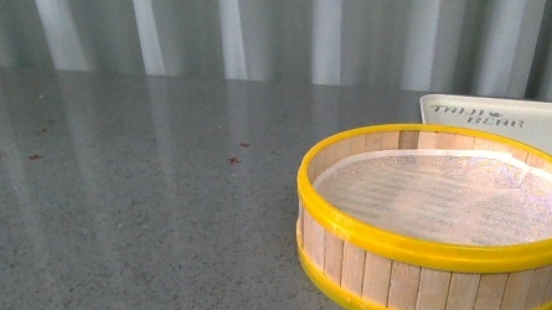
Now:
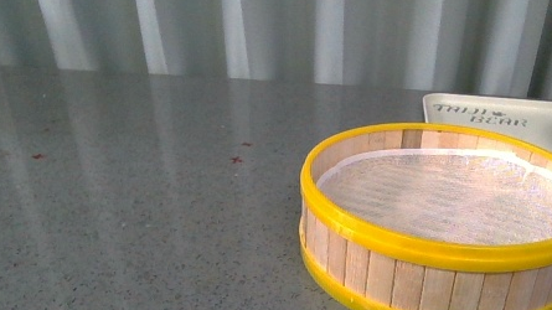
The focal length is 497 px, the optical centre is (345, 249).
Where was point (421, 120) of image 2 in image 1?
[418, 121]
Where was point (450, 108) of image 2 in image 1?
[448, 109]
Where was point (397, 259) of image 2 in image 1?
[393, 260]
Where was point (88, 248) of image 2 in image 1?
[85, 249]
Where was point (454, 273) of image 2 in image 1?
[450, 273]
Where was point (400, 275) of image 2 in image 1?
[396, 276]
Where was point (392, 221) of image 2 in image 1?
[389, 221]
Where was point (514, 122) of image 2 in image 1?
[511, 122]
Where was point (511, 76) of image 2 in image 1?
[509, 76]
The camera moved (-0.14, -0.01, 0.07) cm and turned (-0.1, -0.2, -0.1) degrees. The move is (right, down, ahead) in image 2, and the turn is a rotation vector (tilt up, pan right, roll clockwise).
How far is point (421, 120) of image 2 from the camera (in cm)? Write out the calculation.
Same point in image 1: (418, 121)
Lens distortion: small
Corrected for the turn = (418, 121) rotated by (0.1, 0.2, 0.1) degrees = (420, 120)
Parallax in x = 420 - 421 = -1 px, too small to triangulate
Depth by eye ~ 68.4 cm
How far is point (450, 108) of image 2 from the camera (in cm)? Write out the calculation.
Same point in image 1: (448, 109)
Lens distortion: small
Corrected for the turn = (448, 109) rotated by (0.1, 0.2, 0.1) degrees = (450, 108)
Parallax in x = 450 - 450 = 0 px, too small to triangulate
Depth by eye ~ 73.1 cm
